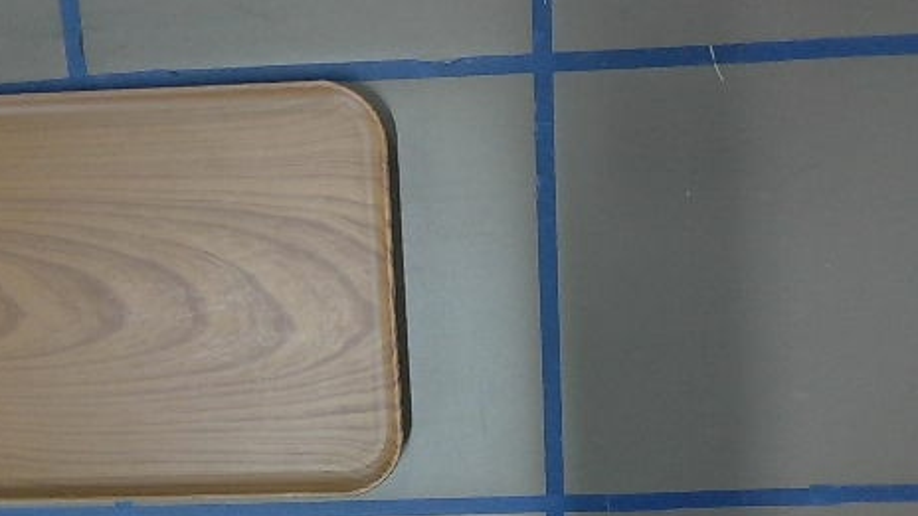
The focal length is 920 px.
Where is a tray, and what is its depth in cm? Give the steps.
Pixel: (107, 293)
Endpoints: (105, 91), (121, 496)
Span in the image = √((121 - 105)² + (496 - 91)²) = 405 px
Physical span ≈ 22.6 cm
Distance from the camera = focal length · physical span / span in the image = 920 · 22.6 / 405 = 51.3 cm
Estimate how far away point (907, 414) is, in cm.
49.4
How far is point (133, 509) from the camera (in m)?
0.520
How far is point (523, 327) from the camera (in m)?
0.495
